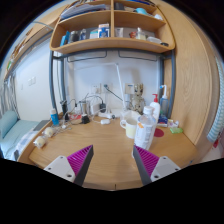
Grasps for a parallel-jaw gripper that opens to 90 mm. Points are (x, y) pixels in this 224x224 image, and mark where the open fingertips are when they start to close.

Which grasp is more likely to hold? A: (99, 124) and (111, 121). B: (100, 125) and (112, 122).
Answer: A

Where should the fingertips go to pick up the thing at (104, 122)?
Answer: [[98, 124], [112, 121]]

